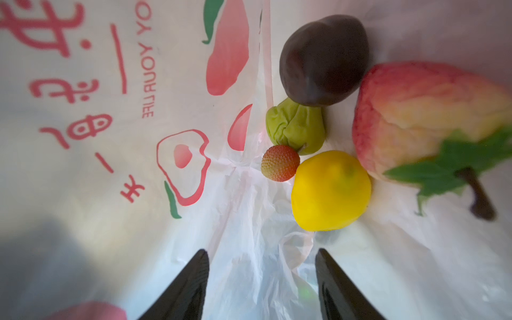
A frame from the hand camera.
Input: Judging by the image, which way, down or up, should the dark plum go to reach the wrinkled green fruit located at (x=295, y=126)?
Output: down
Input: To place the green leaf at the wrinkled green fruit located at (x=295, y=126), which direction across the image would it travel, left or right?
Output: left
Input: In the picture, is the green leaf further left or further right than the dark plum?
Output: right
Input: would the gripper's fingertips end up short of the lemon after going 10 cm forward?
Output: nope
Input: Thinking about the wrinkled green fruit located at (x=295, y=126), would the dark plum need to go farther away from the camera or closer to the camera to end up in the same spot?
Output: farther
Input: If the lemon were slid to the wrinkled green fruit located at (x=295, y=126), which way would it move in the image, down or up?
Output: up
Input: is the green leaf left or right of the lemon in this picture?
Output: right
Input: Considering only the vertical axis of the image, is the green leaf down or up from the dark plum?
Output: down
